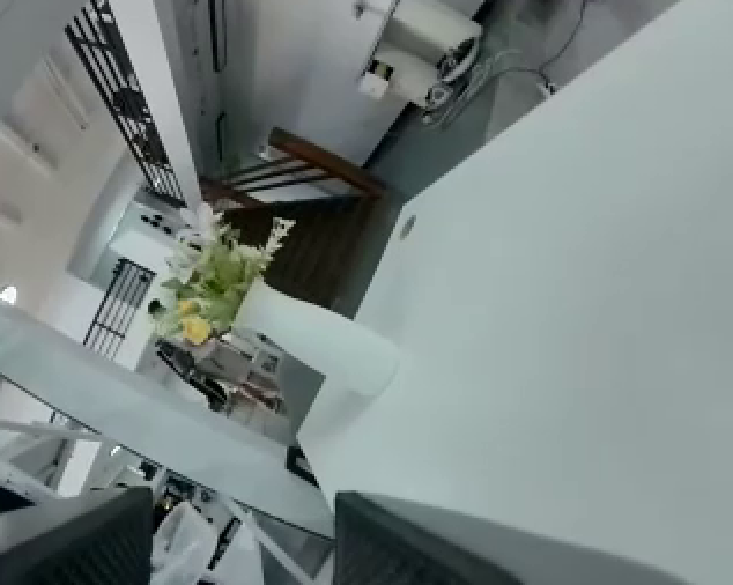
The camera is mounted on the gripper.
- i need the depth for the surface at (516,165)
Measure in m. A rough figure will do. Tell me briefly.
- The surface at (516,165) is at a depth of 0.47 m.
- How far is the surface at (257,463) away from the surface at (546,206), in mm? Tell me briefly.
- The distance of the surface at (257,463) from the surface at (546,206) is about 1148 mm.
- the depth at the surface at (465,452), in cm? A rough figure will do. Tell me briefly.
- The surface at (465,452) sits 31 cm from the camera.
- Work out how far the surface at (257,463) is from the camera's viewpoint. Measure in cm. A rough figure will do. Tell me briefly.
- The z-distance from the camera to the surface at (257,463) is 110 cm.
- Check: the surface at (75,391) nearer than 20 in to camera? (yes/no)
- No.
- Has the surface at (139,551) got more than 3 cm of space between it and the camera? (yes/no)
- Yes.
